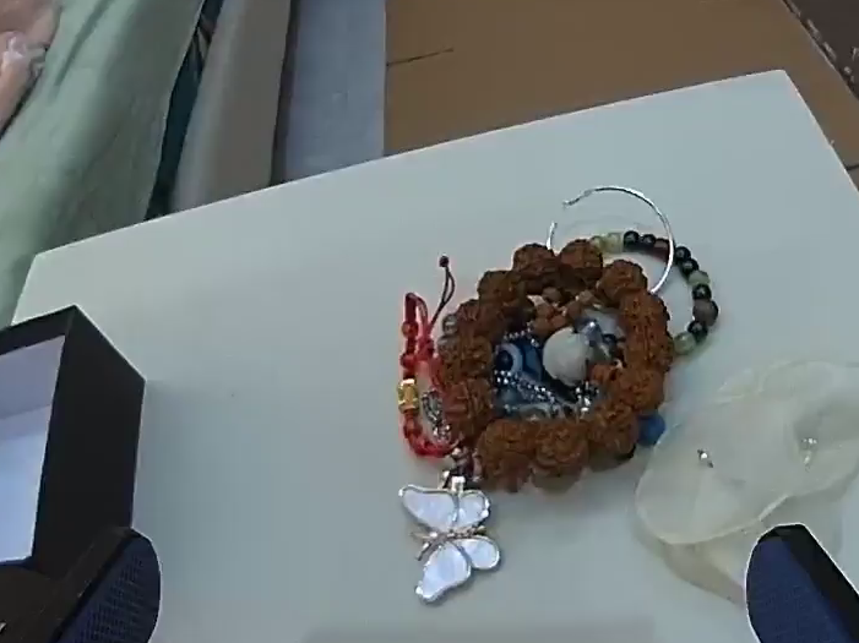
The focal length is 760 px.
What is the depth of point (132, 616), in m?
0.10
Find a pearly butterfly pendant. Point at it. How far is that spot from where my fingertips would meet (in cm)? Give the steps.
Where the fingertips would meet: at (455, 534), depth ~ 12.9 cm
Pearly butterfly pendant: at (454, 513), depth ~ 24.7 cm
Forward = object depth - fingertip depth = 24.7 - 12.9 = 11.8 cm
Right of the fingertips ~ 0.1 cm
Down from the fingertips ~ 2.6 cm
Distance = sqrt(forward**2 + right**2 + down**2) = sqrt(11.8**2 + 0.1**2 + 2.6**2) = 12.1 cm
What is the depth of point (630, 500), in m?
0.24
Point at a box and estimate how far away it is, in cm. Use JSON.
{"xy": [11, 469], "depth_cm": 30.9}
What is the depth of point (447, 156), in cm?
35.6
